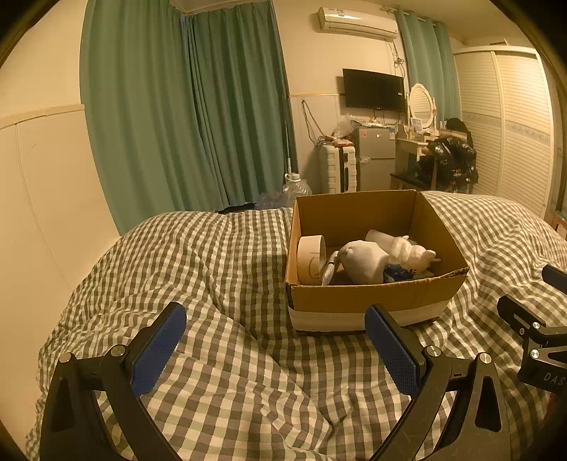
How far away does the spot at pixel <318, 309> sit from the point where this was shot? 231 mm
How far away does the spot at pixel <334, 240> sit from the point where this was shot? 402 mm
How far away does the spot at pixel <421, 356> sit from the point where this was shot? 60 mm
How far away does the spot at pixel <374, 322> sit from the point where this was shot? 97 mm
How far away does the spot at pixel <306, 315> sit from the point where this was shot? 240 mm
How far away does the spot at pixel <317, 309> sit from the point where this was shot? 231 mm
